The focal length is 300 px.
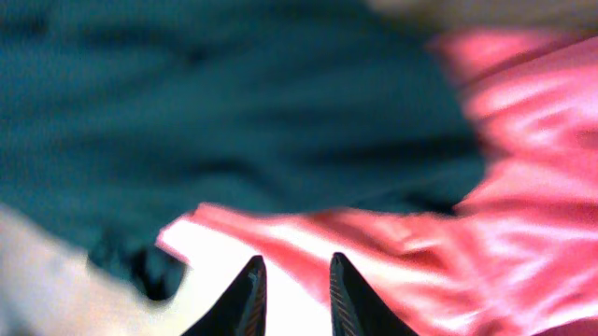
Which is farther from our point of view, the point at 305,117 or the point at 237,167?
the point at 237,167

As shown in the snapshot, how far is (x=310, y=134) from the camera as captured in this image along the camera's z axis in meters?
0.229

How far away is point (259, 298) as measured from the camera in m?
0.077

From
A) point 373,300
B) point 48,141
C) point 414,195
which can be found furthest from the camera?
point 48,141

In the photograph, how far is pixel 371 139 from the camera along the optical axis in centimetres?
21.9

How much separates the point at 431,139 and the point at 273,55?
12.5 cm

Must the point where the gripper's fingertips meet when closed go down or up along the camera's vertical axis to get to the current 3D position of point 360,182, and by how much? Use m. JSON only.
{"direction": "up", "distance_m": 0.023}

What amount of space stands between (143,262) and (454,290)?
1.031 ft

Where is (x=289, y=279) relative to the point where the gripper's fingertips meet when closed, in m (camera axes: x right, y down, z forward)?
(-0.006, 0.072, 0.192)

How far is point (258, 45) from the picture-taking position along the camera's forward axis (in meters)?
0.217

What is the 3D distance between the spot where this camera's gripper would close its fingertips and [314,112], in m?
0.149

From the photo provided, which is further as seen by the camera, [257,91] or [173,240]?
[173,240]

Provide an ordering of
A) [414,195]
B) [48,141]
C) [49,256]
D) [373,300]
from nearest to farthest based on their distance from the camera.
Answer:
[373,300] < [414,195] < [48,141] < [49,256]

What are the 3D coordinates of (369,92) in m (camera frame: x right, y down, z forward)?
(0.050, -0.051, 0.208)

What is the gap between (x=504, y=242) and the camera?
21.8cm

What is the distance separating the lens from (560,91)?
0.581 feet

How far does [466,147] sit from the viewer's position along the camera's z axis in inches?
7.97

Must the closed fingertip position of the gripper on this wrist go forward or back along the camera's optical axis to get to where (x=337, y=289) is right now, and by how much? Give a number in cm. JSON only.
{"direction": "back", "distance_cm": 1.7}

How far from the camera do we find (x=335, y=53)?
20.5cm

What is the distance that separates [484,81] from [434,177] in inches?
2.75

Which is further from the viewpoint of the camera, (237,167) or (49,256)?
(49,256)

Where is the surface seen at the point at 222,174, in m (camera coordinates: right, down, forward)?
(-0.064, 0.006, 0.264)

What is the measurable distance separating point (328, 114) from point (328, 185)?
0.057 metres

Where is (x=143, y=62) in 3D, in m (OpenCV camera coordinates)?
(-0.126, -0.086, 0.248)

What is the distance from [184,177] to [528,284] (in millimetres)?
289

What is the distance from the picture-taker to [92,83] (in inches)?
10.66
